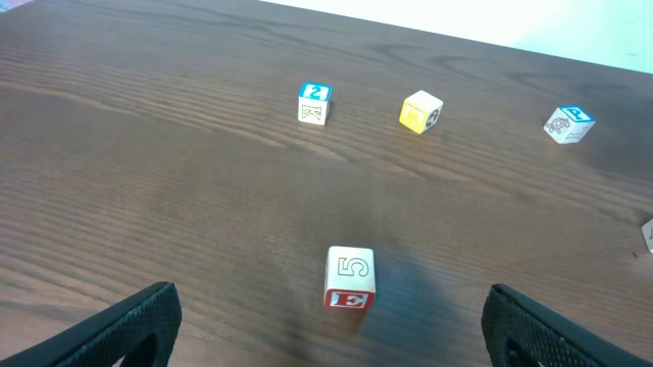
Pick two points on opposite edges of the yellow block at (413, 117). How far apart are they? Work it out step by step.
Actual span ≈ 2.8 cm
Opposite edges: (402, 110), (424, 125)
Apparent span = √((424 - 402)² + (125 - 110)²) = 27 px
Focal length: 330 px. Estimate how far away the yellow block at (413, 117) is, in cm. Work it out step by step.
Depth = focal length × actual span / apparent span = 330 × 2.8 / 27 = 34.2 cm
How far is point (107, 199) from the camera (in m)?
0.262
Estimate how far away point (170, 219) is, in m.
0.255
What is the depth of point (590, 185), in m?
0.329
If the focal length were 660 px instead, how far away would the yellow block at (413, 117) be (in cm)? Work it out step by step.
Depth = focal length × actual span / apparent span = 660 × 2.8 / 27 = 68.4 cm
